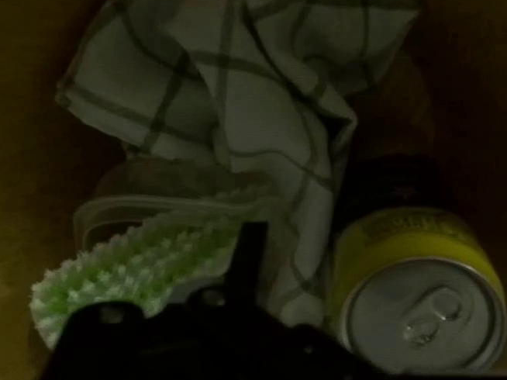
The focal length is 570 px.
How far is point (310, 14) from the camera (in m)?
0.225
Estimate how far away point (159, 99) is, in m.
0.222
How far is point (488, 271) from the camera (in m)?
0.177
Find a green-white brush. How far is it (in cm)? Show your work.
Pixel: (170, 251)
Edges: (34, 324), (265, 209)
Size in pixels = √((265 - 34)² + (324 - 209)²) = 258 px
True size ≈ 9.5 cm
Distance from the camera = focal length × true size / size in pixels = 570 × 9.5 / 258 = 21.0 cm
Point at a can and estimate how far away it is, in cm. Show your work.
Pixel: (418, 315)
Edges: (333, 264), (491, 264)
Size in pixels = 491 - 333 = 158 px
True size ≈ 5.3 cm
Distance from the camera = focal length × true size / size in pixels = 570 × 5.3 / 158 = 19.1 cm
